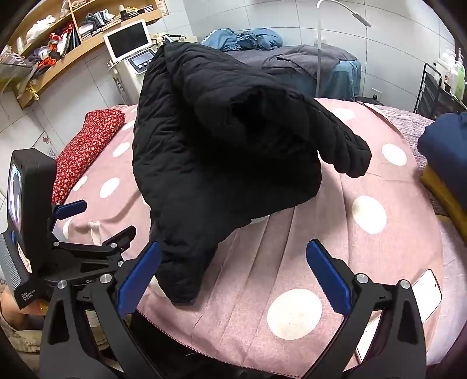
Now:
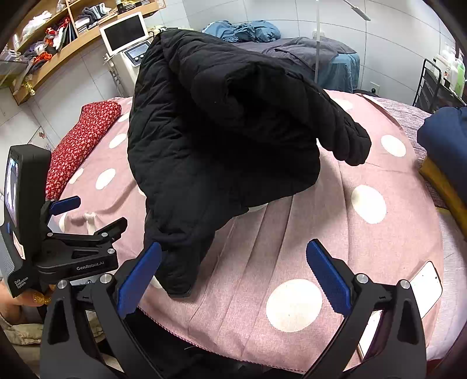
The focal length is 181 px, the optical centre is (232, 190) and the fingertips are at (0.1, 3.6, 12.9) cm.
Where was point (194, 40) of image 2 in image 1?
[198, 57]
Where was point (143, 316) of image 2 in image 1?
[147, 324]
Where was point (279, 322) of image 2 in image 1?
[280, 330]
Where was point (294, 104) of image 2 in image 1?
[296, 123]
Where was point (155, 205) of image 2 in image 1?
[161, 217]
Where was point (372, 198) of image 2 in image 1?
[373, 209]
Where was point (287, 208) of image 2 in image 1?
[289, 220]
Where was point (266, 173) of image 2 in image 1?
[268, 186]
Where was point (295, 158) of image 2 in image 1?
[296, 170]
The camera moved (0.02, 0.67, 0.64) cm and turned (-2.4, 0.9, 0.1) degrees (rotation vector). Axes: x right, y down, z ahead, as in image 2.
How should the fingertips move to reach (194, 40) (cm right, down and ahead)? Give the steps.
Same point in image 1: (198, 57)
Lens distortion: too large to triangulate
Depth ≈ 11.2 cm
Right of the camera ≈ -3.3 cm
Down from the camera ≈ -12.7 cm
From the fingertips = (right, down, depth) − fingertips = (-3.3, -12.7, 11.2) − (0.1, 3.6, 12.9) = (-3.4, -16.3, -1.7) cm
Would the fingertips close on that exact spot? no
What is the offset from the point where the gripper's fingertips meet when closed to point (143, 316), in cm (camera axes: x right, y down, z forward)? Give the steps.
Same point in image 1: (147, 324)
Lens distortion: too large to triangulate
Depth ≈ 20.1 cm
Right of the camera ≈ -13.8 cm
Down from the camera ≈ 19.5 cm
From the fingertips = (right, down, depth) − fingertips = (-13.8, 19.5, 20.1) − (0.1, 3.6, 12.9) = (-13.9, 15.9, 7.2) cm
Would the fingertips close on that exact spot? no
